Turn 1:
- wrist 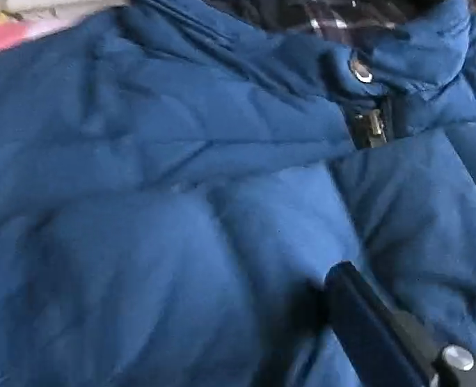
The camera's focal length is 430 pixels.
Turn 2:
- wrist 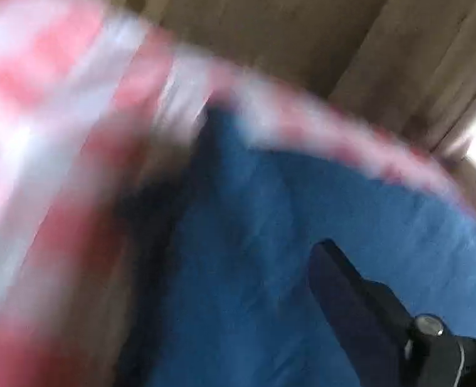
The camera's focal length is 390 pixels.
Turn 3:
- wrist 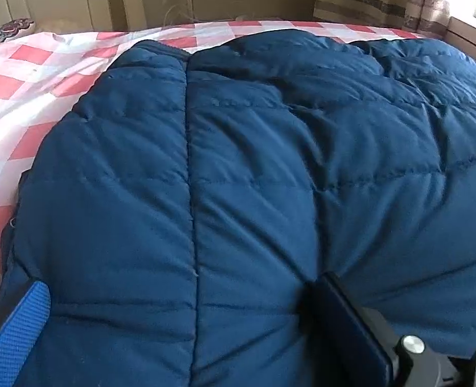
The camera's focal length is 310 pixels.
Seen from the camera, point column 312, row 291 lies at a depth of 4.4 inches.
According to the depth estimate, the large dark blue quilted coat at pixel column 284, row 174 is 5.4 inches from the camera.
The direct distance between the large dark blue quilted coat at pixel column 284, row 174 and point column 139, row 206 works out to 2.5 inches.
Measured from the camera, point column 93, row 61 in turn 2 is 16.6 inches away.
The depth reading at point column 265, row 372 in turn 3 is 3.7 inches.
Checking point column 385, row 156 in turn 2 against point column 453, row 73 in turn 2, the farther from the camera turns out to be point column 453, row 73 in turn 2.
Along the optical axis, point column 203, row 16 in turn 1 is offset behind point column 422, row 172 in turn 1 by 1.7 inches.
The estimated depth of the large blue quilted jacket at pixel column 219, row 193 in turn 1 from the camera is 5.4 inches.
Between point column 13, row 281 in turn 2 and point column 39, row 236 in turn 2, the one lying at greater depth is point column 39, row 236 in turn 2.
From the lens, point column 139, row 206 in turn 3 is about 4.7 inches away.
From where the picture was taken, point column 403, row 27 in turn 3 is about 23.6 inches away.
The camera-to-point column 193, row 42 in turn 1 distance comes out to 7.3 inches.
